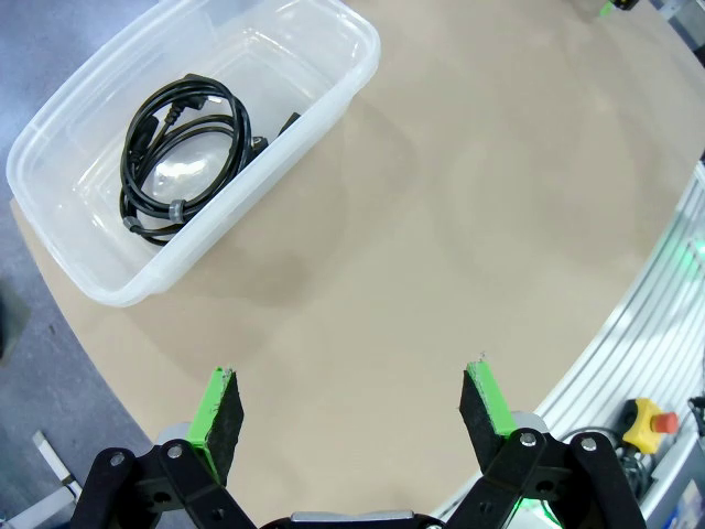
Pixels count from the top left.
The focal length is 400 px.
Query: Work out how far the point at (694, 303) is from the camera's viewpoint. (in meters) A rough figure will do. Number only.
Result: 0.62
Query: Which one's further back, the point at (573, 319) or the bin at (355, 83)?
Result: point at (573, 319)
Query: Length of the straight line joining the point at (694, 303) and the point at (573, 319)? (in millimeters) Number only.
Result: 511
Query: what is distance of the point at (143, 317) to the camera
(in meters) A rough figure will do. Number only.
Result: 0.37
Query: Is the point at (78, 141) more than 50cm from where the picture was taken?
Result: No.
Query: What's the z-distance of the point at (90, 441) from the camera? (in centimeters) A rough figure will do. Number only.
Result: 111
